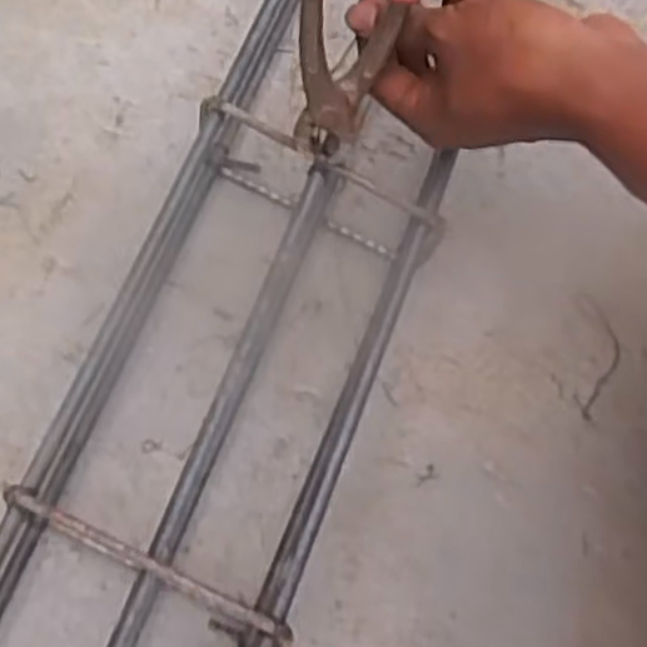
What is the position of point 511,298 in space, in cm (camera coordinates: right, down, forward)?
(11.2, -1.7, 58.3)

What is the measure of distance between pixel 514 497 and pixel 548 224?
0.169m

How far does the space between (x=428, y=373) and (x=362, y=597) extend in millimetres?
128

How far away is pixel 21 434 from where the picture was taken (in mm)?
528

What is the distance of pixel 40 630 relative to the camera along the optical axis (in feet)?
1.658

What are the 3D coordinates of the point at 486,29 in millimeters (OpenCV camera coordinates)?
(74, -135, 421)

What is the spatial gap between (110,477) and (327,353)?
142 mm

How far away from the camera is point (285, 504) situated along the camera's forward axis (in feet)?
1.756

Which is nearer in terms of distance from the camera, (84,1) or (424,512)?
(424,512)

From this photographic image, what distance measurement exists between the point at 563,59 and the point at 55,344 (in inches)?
12.65

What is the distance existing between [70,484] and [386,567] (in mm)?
178

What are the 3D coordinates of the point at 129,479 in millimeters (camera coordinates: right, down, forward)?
(-110, 86, 533)

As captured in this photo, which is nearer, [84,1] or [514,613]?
[514,613]

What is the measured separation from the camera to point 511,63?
16.36 inches

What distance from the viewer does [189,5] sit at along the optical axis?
1.994 ft

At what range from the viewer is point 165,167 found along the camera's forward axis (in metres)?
0.578

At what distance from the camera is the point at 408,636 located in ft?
1.735

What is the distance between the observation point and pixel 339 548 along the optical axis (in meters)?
0.533

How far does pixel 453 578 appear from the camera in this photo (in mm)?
537

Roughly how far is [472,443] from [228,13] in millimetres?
316
